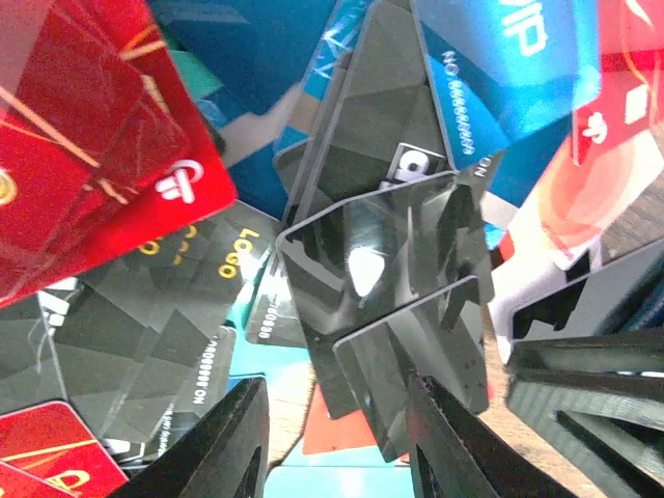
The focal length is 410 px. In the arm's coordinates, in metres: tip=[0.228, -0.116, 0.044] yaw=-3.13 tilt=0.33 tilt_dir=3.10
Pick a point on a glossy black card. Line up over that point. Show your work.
Glossy black card: at (386, 248)
Spot straight below the gripper: (301, 318)
Gap right in the image ~ 0.026 m
Gap up in the image ~ 0.021 m
Image right, in the arm's axes = (cos(yaw), sin(yaw)) = (cos(-3.13), sin(-3.13)) = (-1.000, -0.012)
Image up, in the arm's axes = (-sin(yaw), cos(yaw)) = (0.012, -1.000)
Move = gap right * image right + gap up * image up = 0.026 * (-1.000, -0.012) + 0.021 * (0.012, -1.000) = (-0.026, -0.021) m
Goal = tip + move = (0.228, -0.116) + (-0.026, -0.021) = (0.202, -0.137) m
Distance to move = sqrt((-0.026)**2 + (-0.021)**2) = 0.033 m
Lined up already (within 0.02 m)? 0.033 >= 0.02, so no
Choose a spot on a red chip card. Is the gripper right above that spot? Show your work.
Red chip card: at (47, 441)
Spot straight below the gripper: (301, 318)
Gap right in the image ~ -0.075 m
Gap up in the image ~ -0.025 m
Image right, in the arm's axes = (cos(yaw), sin(yaw)) = (cos(-3.13), sin(-3.13)) = (-1.000, -0.012)
Image up, in the arm's axes = (-sin(yaw), cos(yaw)) = (0.012, -1.000)
Move = gap right * image right + gap up * image up = -0.075 * (-1.000, -0.012) + (-0.025) * (0.012, -1.000) = (0.075, 0.026) m
Goal = tip + move = (0.228, -0.116) + (0.075, 0.026) = (0.303, -0.090) m
Distance to move = sqrt(0.075**2 + 0.026**2) = 0.079 m
Lined up (within 0.02 m)? 0.079 >= 0.02, so no
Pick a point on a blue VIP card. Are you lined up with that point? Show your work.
Blue VIP card: at (513, 62)
Spot straight below the gripper: (301, 318)
Gap right in the image ~ 0.060 m
Gap up in the image ~ 0.071 m
Image right, in the arm's axes = (cos(yaw), sin(yaw)) = (cos(-3.13), sin(-3.13)) = (-1.000, -0.012)
Image up, in the arm's axes = (-sin(yaw), cos(yaw)) = (0.012, -1.000)
Move = gap right * image right + gap up * image up = 0.060 * (-1.000, -0.012) + 0.071 * (0.012, -1.000) = (-0.059, -0.072) m
Goal = tip + move = (0.228, -0.116) + (-0.059, -0.072) = (0.169, -0.188) m
Distance to move = sqrt((-0.059)**2 + (-0.072)**2) = 0.093 m
Lined up (within 0.02 m)? 0.093 >= 0.02, so no
